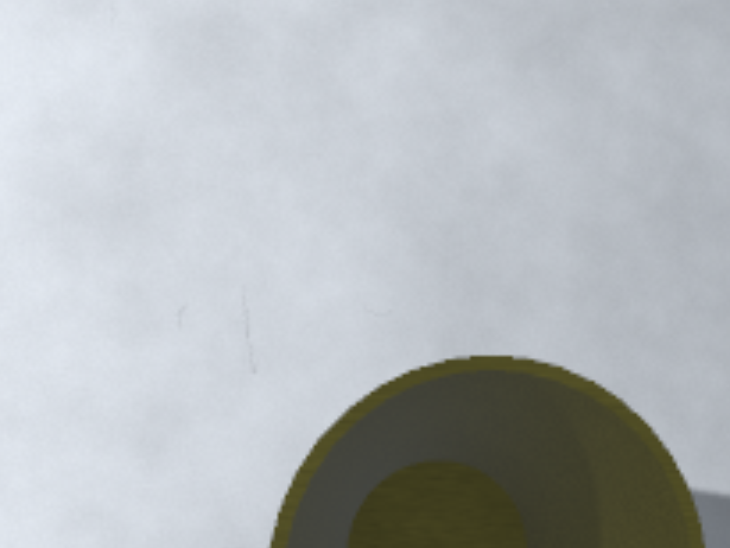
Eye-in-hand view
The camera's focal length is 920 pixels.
> distance from camera to the spot at pixel [272, 393] (cm)? Leave out the unit.
28.6
> Please report the distance between the lens and the spot at pixel [617, 151]. Answer in cm. Leave out the unit.
30.9
> depth from camera for the spot at pixel [503, 104]
Answer in cm. Leave out the unit.
31.2
> If you measured straight from the spot at pixel [482, 94] to the spot at pixel [617, 151] with a ruler, what would you get (cm)? Leave out the unit.
5.0
> From this vantage point, how far off is the spot at pixel [211, 140] (cm)? Leave out the unit.
30.5
> In this picture, how far from the camera is the spot at pixel [297, 290] (cm)? Leave out the unit.
29.4
